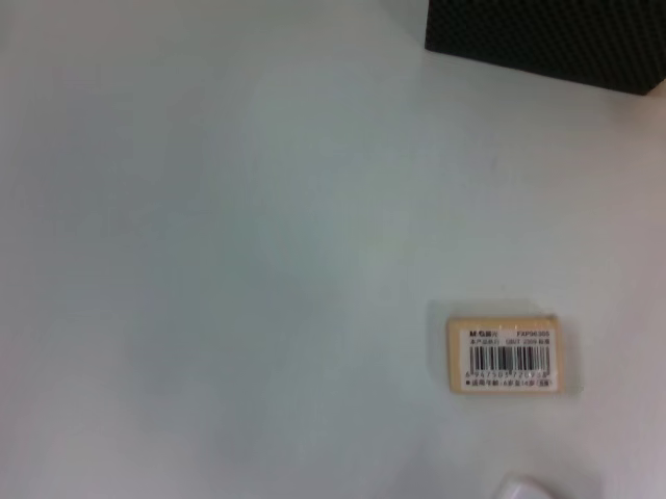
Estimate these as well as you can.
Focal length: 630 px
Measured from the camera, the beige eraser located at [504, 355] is 180 mm away.
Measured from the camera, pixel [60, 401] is 204 mm away.
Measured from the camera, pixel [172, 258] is 205 mm away.
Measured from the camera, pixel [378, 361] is 196 mm away.
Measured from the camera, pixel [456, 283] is 196 mm away.
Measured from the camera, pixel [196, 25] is 213 mm away.
